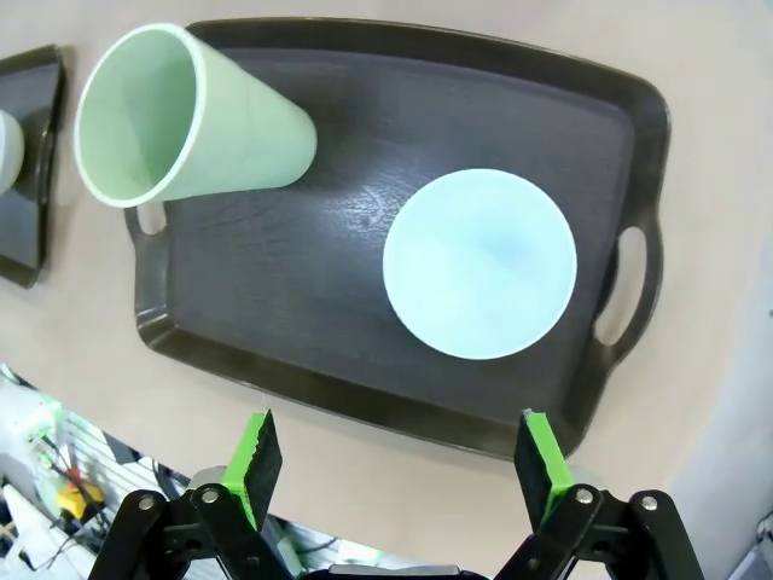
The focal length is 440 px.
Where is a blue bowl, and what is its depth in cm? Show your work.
Pixel: (480, 262)
Opposite edges: (383, 264), (576, 264)
Size in pixels = 576 - 383 = 193 px
True size ~ 11.4 cm
Distance from the camera = focal length * true size / size in pixels = 440 * 11.4 / 193 = 26.0 cm
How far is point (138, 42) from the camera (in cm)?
16.0
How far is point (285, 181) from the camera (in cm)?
30.3
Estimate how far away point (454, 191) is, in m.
0.24
